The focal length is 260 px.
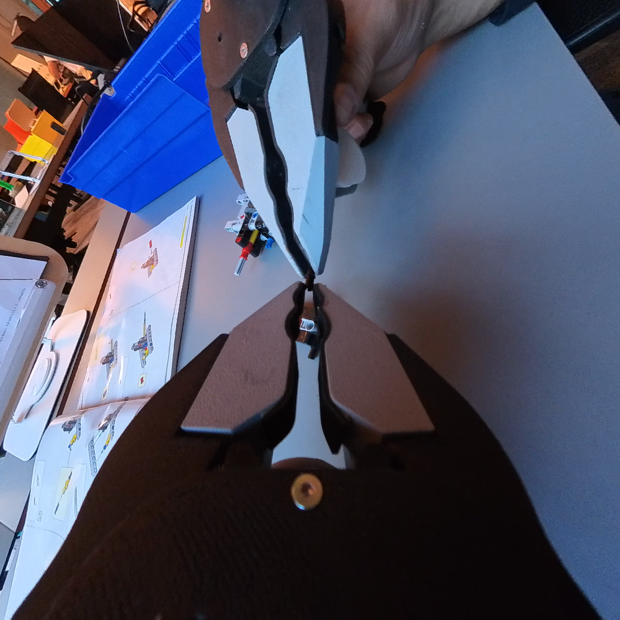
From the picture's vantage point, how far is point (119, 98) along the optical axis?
474mm

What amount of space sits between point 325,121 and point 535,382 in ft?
0.484

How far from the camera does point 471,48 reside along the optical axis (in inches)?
7.59

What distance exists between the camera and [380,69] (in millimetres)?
162

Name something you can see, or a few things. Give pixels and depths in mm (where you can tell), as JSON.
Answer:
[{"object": "pin", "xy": [309, 280]}, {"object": "blue bin", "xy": [151, 134], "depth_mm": 326}]

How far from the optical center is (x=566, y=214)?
12.8cm

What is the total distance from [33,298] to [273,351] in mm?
439

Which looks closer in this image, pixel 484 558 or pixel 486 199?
pixel 484 558

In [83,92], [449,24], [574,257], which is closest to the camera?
[574,257]

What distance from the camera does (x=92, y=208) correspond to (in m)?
3.338

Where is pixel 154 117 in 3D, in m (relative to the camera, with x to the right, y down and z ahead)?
(-0.183, -0.226, 0.306)

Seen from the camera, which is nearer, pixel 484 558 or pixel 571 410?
pixel 484 558

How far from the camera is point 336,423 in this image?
0.234 ft

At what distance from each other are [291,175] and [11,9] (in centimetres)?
754.7

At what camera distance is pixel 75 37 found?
0.665 meters

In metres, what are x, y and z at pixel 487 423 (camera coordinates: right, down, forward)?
(0.081, 0.052, 0.118)

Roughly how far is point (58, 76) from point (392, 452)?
5.570 metres

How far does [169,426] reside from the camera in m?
0.065
